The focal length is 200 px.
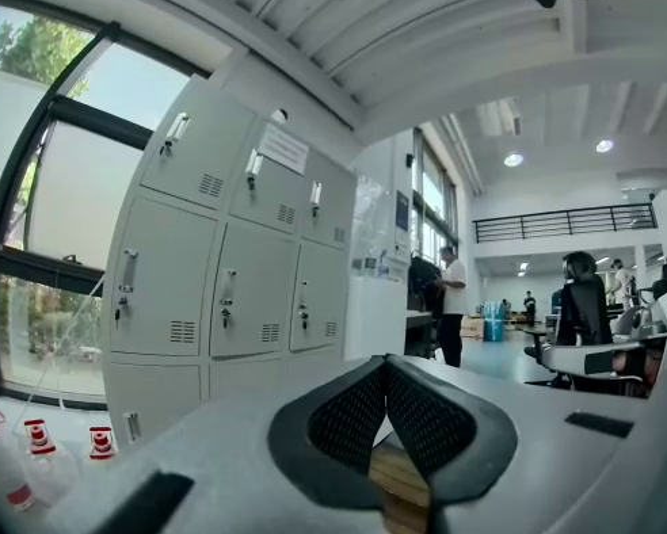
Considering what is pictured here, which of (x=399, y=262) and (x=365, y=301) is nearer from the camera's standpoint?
(x=365, y=301)

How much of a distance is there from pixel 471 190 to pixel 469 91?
218.50 inches

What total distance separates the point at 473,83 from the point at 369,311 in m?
1.68

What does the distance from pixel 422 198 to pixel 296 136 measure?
119.60 inches

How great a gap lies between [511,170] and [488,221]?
5.996 ft

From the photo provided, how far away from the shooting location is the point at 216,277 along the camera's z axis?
2.069 ft

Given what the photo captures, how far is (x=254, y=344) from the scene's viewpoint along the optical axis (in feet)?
2.29

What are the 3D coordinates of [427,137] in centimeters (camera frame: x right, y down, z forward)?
(200.2, -291.7, 373.5)

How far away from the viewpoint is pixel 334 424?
2.71 inches

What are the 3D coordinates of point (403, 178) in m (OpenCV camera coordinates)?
(0.856, -1.134, 2.344)

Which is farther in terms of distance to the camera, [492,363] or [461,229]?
[461,229]

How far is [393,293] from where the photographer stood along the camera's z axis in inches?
47.67

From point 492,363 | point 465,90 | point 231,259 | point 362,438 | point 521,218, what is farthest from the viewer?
point 521,218

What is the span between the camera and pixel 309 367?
2.777ft

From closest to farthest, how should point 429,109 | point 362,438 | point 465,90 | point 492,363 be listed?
1. point 362,438
2. point 465,90
3. point 429,109
4. point 492,363

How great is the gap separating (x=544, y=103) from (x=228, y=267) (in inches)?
231.47

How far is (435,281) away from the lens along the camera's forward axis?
2117 mm

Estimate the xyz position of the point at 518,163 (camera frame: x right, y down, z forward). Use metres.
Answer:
(5.047, -2.928, 3.848)

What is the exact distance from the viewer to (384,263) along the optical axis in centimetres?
121.5

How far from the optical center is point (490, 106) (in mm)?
2817

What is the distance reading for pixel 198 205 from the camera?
0.59 m

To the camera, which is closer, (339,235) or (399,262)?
(339,235)

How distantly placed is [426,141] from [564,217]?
14.873 ft
